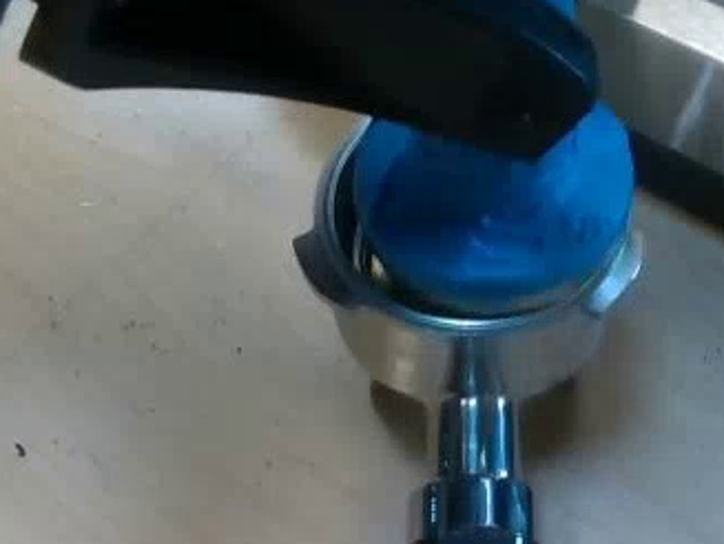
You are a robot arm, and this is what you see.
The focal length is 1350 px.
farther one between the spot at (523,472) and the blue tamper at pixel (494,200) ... spot at (523,472)
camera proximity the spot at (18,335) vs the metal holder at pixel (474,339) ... metal holder at pixel (474,339)
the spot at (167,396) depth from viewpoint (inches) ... 12.3
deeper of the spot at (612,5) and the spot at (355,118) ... spot at (355,118)
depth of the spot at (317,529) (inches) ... 11.2
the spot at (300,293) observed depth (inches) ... 13.0
